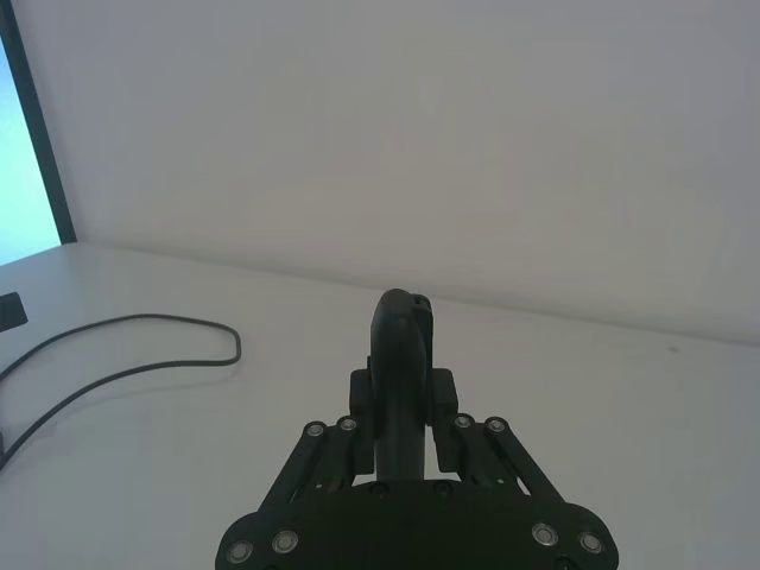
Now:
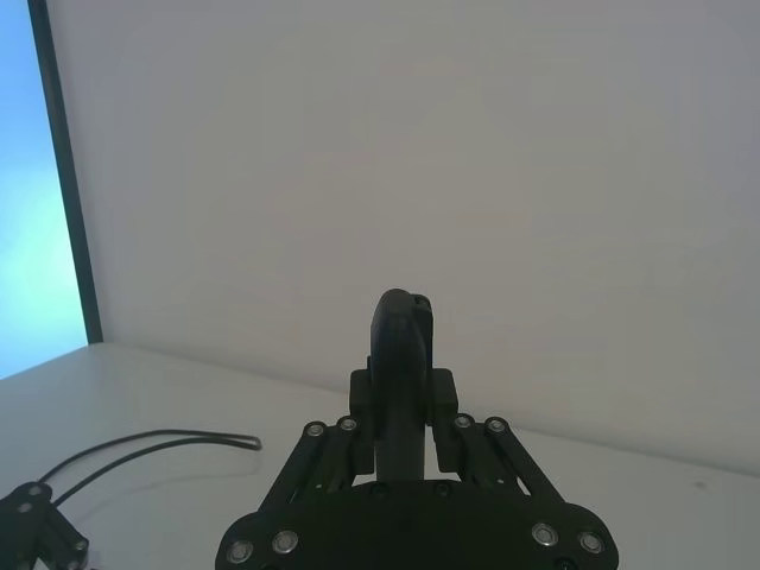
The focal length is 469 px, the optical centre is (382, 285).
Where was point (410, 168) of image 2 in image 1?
[391, 34]
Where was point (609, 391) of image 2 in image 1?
[591, 271]
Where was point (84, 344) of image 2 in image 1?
[56, 244]
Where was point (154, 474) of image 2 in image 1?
[137, 355]
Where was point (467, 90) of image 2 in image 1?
out of view
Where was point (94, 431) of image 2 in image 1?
[73, 319]
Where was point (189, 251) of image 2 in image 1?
[158, 139]
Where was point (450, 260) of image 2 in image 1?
[434, 138]
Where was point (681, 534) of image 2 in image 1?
[652, 394]
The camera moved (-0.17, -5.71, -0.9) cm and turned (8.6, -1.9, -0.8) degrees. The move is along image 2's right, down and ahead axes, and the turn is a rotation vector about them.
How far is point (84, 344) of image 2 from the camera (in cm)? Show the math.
In image 1: (56, 244)
Lens distortion: small
Corrected for the turn = (56, 244) rotated by (-8.6, 1.9, 0.8) degrees = (79, 310)
Shift in y = 310 - 344 = -34 px
Pixels from centre = 310 - 285 = 25 px
Depth = (focal length * move down - pixels from centre * move ahead) / shift = (469 * (-5.71) - 25 * (-0.9)) / (-34) = (-2677.99 - (-22.5)) / (-34) = -2655.49 / (-34) = 78.1 cm
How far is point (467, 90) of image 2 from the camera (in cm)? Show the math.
In image 1: out of view, so can't triangulate
Depth by eye ~ 50.1 cm
